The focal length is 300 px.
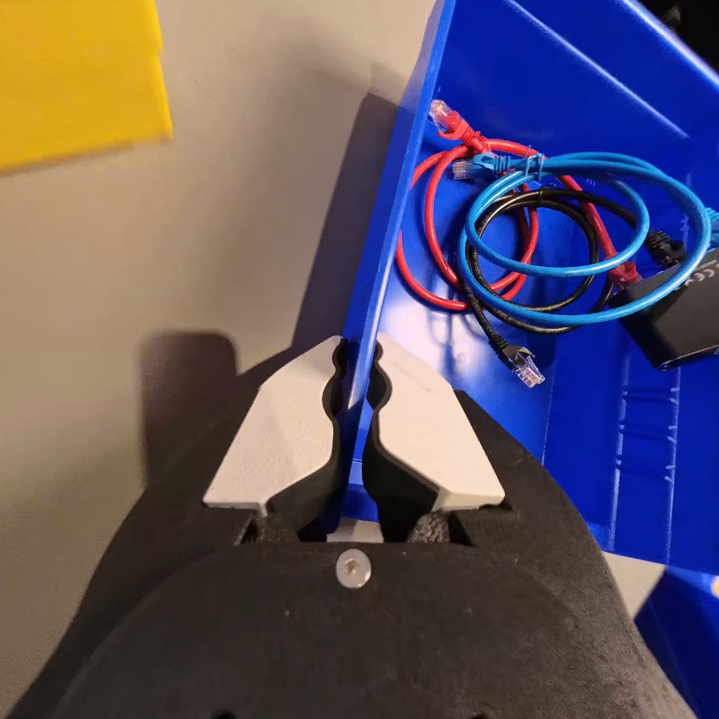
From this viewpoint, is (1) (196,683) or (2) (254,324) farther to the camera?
(2) (254,324)

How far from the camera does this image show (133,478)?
0.521 feet

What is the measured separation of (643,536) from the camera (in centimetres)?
18.1

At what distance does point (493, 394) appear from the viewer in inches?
9.18

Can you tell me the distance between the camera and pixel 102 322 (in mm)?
160

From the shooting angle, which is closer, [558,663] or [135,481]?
[558,663]

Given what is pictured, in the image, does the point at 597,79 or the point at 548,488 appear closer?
the point at 548,488

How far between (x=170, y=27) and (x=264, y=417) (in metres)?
0.255

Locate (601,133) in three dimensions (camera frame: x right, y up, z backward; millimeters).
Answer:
(176, 165, -220)

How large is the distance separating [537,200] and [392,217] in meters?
0.186

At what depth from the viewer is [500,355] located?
199 millimetres

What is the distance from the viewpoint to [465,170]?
233 millimetres

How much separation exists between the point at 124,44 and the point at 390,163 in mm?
121

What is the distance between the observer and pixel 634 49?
0.579 ft

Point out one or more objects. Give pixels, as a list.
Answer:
- black cord [478, 311]
- blue cord [583, 268]
- red cord [431, 218]

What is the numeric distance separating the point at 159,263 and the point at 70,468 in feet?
0.377

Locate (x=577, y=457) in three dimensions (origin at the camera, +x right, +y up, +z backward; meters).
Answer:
(0.162, -0.073, -0.224)

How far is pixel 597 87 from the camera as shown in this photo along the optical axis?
0.644 ft
